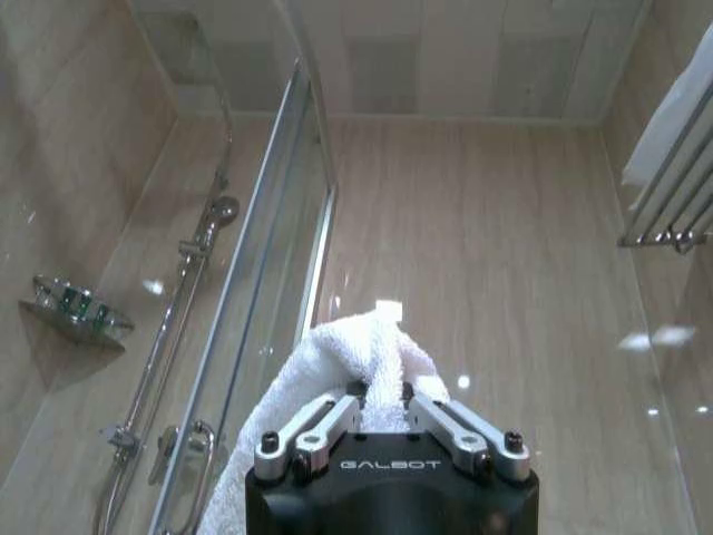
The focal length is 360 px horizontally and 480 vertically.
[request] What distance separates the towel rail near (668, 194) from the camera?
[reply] In camera coordinates, the towel rail near (668, 194) has a depth of 84.7 cm.
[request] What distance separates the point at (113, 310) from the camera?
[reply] In camera coordinates, the point at (113, 310) has a depth of 127.5 cm.
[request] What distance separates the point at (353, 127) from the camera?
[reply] In camera coordinates, the point at (353, 127) has a depth of 163.7 cm.
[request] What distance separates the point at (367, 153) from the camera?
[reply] In camera coordinates, the point at (367, 153) has a depth of 156.3 cm.
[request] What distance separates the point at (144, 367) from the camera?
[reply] In camera coordinates, the point at (144, 367) has a depth of 124.0 cm.
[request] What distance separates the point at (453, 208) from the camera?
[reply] In camera coordinates, the point at (453, 208) has a depth of 140.6 cm.
